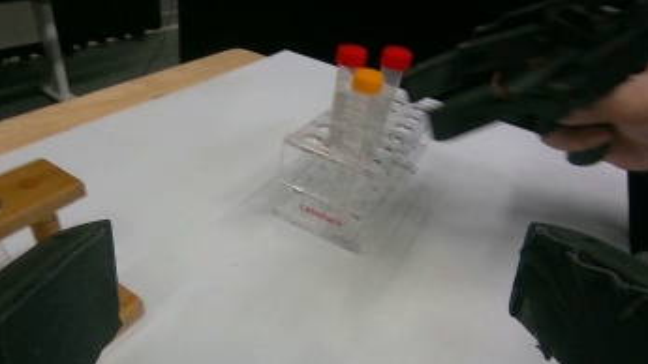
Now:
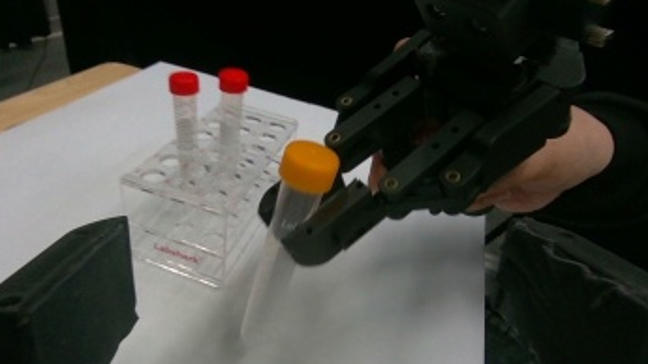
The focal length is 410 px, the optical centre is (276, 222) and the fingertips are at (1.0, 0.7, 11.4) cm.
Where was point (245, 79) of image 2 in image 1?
[408, 57]
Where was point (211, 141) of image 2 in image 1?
[361, 116]
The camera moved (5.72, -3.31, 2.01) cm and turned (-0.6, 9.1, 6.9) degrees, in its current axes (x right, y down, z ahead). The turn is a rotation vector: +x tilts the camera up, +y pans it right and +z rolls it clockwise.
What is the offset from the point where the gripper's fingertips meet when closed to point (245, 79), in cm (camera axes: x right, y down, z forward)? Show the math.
In image 1: (408, 57)
Lens distortion: small
With the camera's turn undone = (408, 57) rotated by (0.6, -9.1, -6.9) degrees = (320, 47)
Parallax in x = 320 − 245 = 75 px
Pixels from centre = 320 − 276 = 44 px
Depth = (focal length × move right − pixels from centre × move ahead) / parallax = (410 × 5.72 − 44 × 2.01) / 75 = (2345.2 − 88.44) / 75 = 2256.76 / 75 = 30.1 cm
Right of the camera = (x − centre x) × depth / focal length = (245 − 276) × 30.1 / 410 = -2.3 cm
Down from the camera = (y − centre y) × depth / focal length = (79 − 222) × 30.1 / 410 = -10.5 cm
From the fingertips = (right, down, depth) − fingertips = (-2.3, -10.5, 30.1) − (1.0, 0.7, 11.4) = (-3.3, -11.2, 18.7) cm
Between the fingers? no
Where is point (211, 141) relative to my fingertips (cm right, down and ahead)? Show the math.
In image 1: (361, 116)
Lens distortion: small
With the camera's turn undone = (361, 116) rotated by (0.6, -9.1, -6.9) degrees = (282, 108)
Parallax in x = 282 − 211 = 71 px
Pixels from centre = 282 − 276 = 6 px
Depth = (focal length × move right − pixels from centre × move ahead) / parallax = (410 × 5.72 − 6 × 2.01) / 71 = (2345.2 − 12.06) / 71 = 2333.14 / 71 = 32.9 cm
Right of the camera = (x − centre x) × depth / focal length = (211 − 276) × 32.9 / 410 = -5.2 cm
Down from the camera = (y − centre y) × depth / focal length = (141 − 222) × 32.9 / 410 = -6.5 cm
From the fingertips = (right, down, depth) − fingertips = (-5.2, -6.5, 32.9) − (1.0, 0.7, 11.4) = (-6.2, -7.2, 21.5) cm
Between the fingers? no
